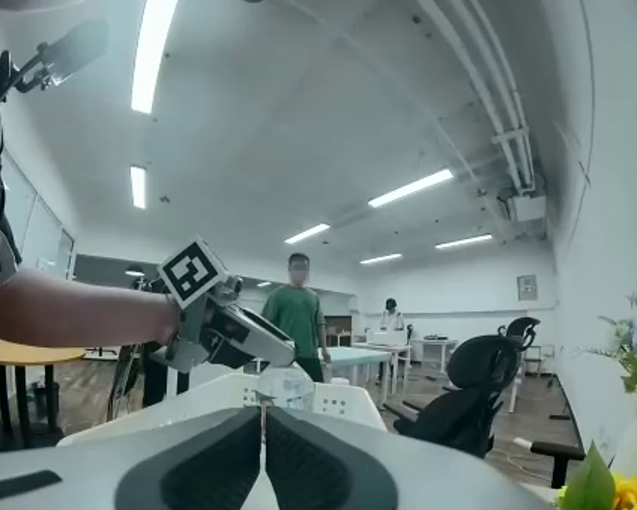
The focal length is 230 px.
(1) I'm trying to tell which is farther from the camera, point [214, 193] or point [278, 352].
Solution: point [214, 193]
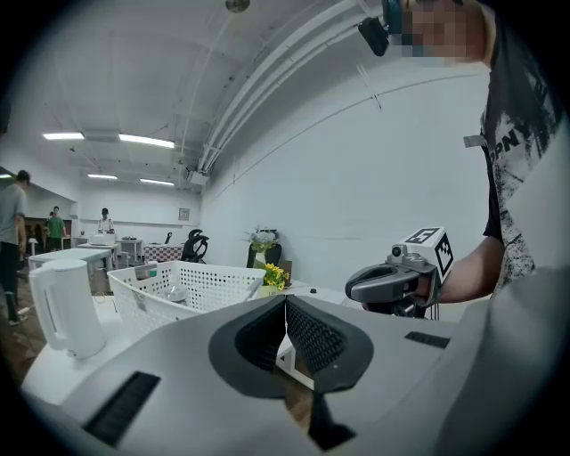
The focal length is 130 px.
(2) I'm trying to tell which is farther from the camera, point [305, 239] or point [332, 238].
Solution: point [305, 239]
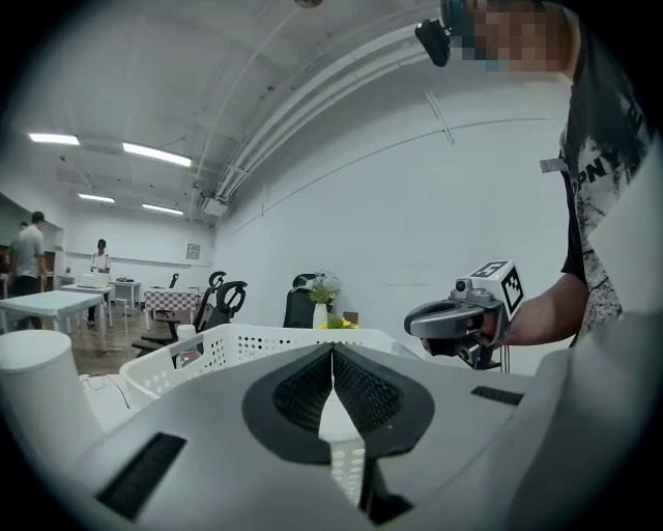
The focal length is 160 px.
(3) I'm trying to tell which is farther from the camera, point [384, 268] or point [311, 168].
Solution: point [311, 168]
